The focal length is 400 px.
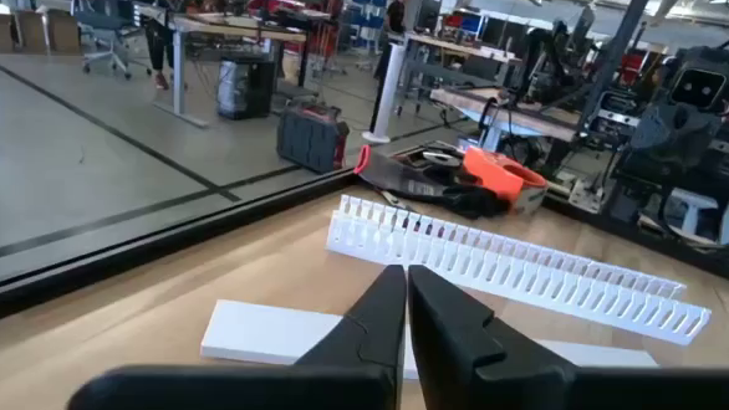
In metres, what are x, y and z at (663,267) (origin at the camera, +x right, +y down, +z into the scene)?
(0.438, 0.092, 0.580)

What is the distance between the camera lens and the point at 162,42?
3796 millimetres

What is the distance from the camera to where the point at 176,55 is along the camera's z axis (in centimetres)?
353.9

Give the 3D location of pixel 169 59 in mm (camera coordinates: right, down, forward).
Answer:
(-1905, -1428, 3953)

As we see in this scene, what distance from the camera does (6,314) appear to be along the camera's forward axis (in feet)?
0.935

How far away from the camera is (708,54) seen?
1.684 ft

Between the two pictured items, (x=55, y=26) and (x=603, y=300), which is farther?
(x=55, y=26)

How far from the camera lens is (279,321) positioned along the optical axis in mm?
323

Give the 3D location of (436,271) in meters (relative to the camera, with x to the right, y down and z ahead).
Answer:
(0.078, 0.073, 0.440)

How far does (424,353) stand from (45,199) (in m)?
2.679

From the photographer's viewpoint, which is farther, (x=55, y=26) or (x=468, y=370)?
(x=55, y=26)

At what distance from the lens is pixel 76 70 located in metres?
4.342

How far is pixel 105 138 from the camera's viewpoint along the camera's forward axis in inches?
116.95

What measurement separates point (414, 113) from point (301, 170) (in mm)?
1976

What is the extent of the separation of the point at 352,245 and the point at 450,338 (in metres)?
0.368

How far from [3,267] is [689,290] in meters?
2.230

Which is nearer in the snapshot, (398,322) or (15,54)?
(398,322)

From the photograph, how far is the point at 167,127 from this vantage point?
344.3 cm

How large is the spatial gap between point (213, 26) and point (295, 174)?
1409mm

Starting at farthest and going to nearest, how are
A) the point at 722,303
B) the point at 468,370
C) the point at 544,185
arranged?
the point at 544,185
the point at 722,303
the point at 468,370

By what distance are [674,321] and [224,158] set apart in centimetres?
306.5

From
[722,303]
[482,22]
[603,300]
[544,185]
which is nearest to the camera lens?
[603,300]

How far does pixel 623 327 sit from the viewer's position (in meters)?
0.421
